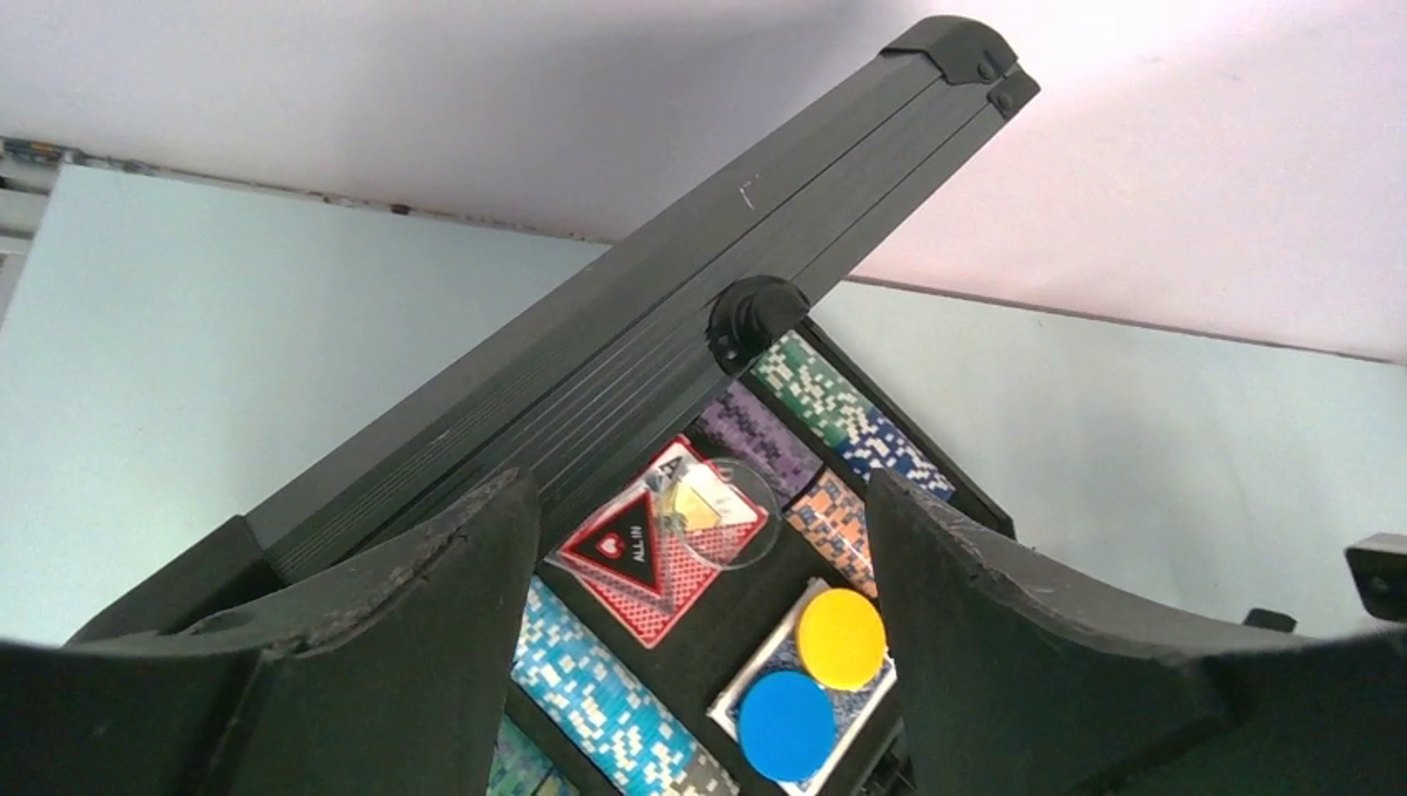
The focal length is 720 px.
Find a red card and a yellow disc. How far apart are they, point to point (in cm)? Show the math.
Red card: pixel (647, 556), depth ≈ 34.8 cm
Yellow disc: pixel (842, 639), depth ≈ 36.7 cm
Difference in the image plane ≈ 10.9 cm
Depth difference = 36.7 − 34.8 = 1.9 cm
Total distance = √(difference in the image plane² + depth difference²) = √(10.9² + 1.9²) = 11.1 cm
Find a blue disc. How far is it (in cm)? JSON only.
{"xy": [785, 725], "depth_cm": 34.4}
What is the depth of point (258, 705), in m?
0.058
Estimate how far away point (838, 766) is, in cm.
35.4
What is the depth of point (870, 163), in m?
0.207
